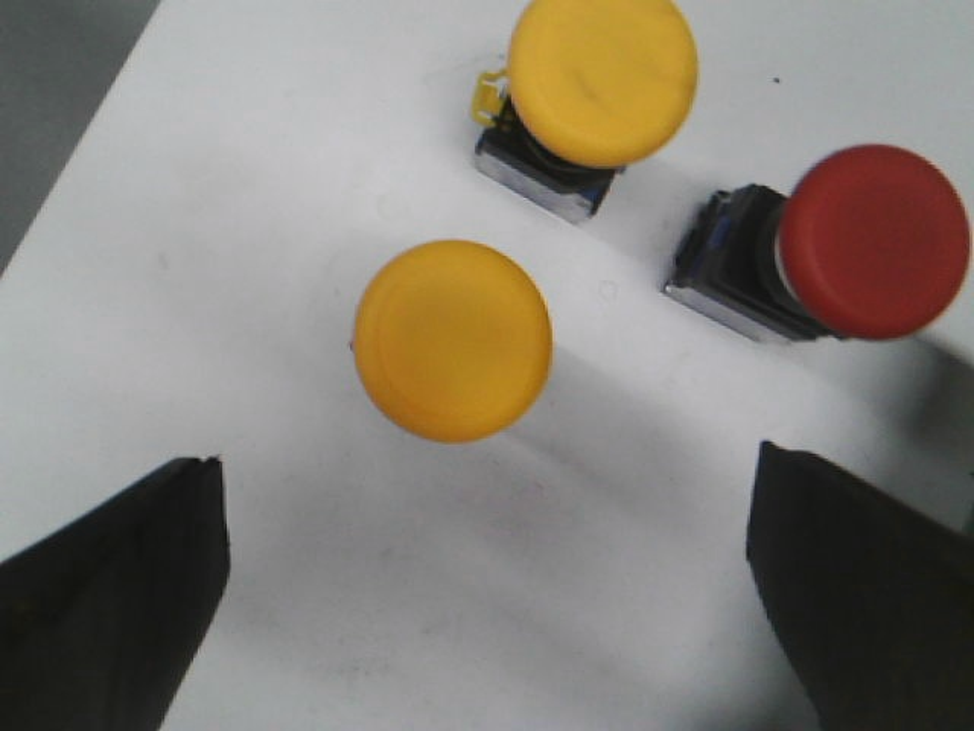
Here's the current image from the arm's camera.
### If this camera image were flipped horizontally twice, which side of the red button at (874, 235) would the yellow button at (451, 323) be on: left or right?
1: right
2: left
2: left

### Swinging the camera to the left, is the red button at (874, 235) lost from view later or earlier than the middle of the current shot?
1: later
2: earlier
2: earlier

